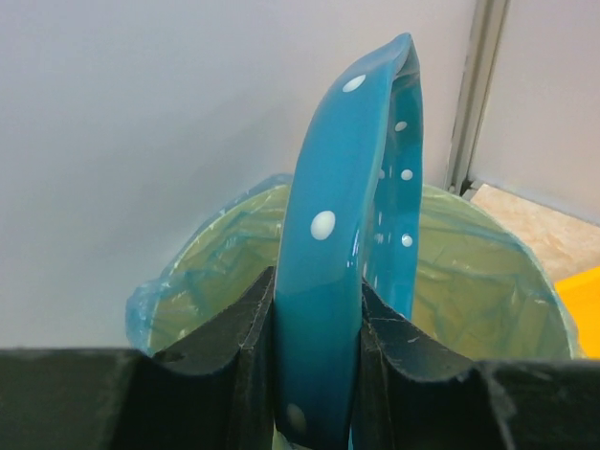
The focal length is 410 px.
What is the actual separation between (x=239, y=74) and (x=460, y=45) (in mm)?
364

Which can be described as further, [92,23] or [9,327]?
[9,327]

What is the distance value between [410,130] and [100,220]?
16.5 cm

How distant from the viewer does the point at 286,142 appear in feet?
1.02

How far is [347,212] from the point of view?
0.10 m

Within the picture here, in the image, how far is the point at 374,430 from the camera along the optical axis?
2.84 inches

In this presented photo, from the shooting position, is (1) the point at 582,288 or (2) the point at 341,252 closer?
(2) the point at 341,252

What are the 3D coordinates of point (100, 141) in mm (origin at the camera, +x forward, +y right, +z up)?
(200, -96, 40)

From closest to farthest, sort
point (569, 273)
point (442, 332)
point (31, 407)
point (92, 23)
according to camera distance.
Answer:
point (31, 407) < point (92, 23) < point (442, 332) < point (569, 273)

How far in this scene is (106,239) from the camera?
22.5cm

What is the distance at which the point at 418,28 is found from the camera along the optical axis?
39.7 cm

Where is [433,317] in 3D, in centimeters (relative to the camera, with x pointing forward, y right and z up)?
(35.7, 11.7, -8.1)

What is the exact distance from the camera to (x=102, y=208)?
0.707 feet

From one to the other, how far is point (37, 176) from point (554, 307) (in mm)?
263

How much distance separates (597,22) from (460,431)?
57.0 centimetres

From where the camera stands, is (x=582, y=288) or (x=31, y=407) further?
(x=582, y=288)

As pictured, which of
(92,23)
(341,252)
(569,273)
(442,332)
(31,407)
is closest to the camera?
(31,407)

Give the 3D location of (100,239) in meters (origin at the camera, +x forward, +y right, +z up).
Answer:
(0.222, -0.106, -0.008)

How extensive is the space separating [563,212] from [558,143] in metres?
0.11

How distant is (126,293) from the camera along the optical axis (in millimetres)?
251

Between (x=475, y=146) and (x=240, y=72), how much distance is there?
1.628 ft

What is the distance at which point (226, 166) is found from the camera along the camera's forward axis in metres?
0.27

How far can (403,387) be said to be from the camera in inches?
1.89
